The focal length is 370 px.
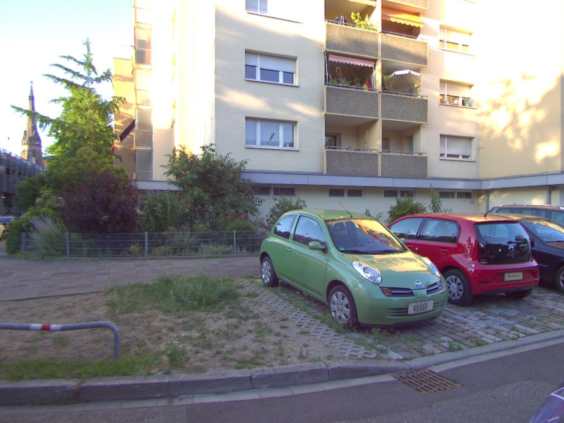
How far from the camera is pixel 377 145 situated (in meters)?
17.7

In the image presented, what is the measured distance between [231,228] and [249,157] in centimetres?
487

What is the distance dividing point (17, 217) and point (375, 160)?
1452 cm

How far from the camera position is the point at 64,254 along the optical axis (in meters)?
10.8

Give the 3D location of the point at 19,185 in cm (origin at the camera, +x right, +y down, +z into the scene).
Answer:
(-1080, -104, 1472)

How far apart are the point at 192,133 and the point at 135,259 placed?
11528mm

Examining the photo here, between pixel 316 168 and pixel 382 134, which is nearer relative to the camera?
pixel 316 168

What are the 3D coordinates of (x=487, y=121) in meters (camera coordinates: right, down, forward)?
(10.85, -4.58, 19.96)

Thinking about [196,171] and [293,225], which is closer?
[293,225]

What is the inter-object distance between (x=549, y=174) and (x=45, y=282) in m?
19.2

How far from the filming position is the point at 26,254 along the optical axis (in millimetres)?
11386

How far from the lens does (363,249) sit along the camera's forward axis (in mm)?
5428

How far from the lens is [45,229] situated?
10.7m

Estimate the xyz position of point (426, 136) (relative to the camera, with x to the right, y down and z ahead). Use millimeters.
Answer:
(7241, -3632, 18881)

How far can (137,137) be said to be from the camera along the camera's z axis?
25293mm

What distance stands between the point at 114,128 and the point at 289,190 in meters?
20.7

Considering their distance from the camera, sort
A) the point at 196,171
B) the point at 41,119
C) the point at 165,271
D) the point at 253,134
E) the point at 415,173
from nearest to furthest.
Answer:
the point at 165,271
the point at 196,171
the point at 253,134
the point at 415,173
the point at 41,119

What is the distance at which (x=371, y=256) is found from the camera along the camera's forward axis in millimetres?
5174

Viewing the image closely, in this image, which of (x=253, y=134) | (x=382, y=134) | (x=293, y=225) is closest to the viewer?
(x=293, y=225)

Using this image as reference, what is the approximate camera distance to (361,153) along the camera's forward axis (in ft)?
56.1

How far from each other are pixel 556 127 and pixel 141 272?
60.5 ft

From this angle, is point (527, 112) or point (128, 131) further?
point (128, 131)

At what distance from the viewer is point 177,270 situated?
329 inches
